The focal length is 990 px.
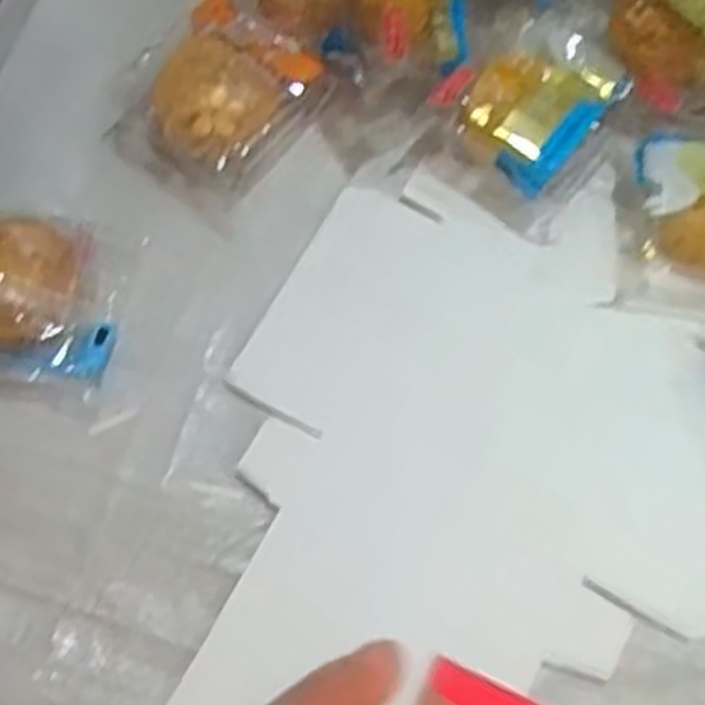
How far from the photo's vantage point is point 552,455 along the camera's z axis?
46.8 cm

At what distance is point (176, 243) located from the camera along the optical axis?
49.6 cm

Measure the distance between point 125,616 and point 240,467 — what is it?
0.083 metres

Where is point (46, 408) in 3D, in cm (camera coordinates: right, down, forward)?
(-14.8, 2.7, 46.7)

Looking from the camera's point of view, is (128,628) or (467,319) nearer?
(128,628)

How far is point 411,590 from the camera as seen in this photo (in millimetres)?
446

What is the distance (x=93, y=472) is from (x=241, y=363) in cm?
8.7

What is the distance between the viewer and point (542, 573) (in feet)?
1.482

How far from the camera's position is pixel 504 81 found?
1.634 ft

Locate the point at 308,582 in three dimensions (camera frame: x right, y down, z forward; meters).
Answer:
(-0.020, 0.102, 0.443)

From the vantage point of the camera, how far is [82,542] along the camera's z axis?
44.8cm

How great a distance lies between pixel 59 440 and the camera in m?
0.463

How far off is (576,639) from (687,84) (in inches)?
10.38

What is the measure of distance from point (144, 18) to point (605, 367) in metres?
0.316

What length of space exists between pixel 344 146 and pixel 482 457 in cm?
18.1

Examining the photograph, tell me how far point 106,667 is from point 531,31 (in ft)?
1.247

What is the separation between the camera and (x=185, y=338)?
480 millimetres

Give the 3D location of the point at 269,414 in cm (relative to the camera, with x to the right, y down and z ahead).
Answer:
(-4.0, 2.9, 46.7)

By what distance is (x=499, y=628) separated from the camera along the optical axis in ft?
1.455

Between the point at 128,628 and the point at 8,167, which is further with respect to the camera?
the point at 8,167
